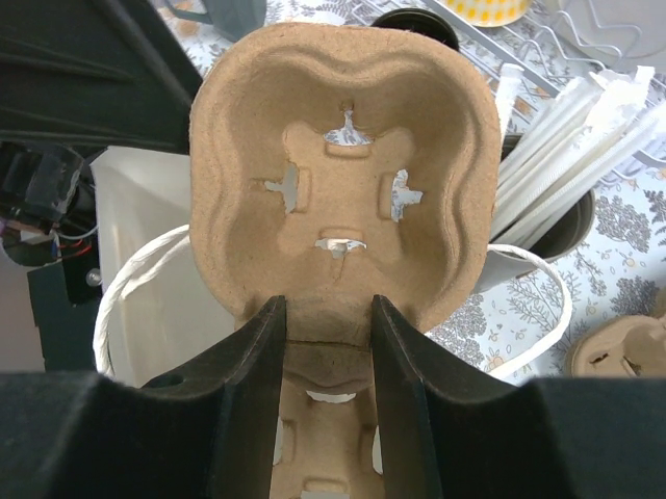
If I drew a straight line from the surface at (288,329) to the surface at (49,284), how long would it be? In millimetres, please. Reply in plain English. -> The distance is about 430 mm.
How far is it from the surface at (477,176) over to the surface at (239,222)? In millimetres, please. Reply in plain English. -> roughly 84 mm
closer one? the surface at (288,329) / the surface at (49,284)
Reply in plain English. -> The surface at (288,329) is nearer the lens.
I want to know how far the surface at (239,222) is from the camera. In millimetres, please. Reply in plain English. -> Around 149 mm.
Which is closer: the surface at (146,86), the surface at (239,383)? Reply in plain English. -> It's the surface at (239,383).
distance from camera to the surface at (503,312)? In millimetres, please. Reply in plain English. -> The depth is 435 mm.
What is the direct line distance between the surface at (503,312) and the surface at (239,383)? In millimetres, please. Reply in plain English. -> I'd say 415 mm.
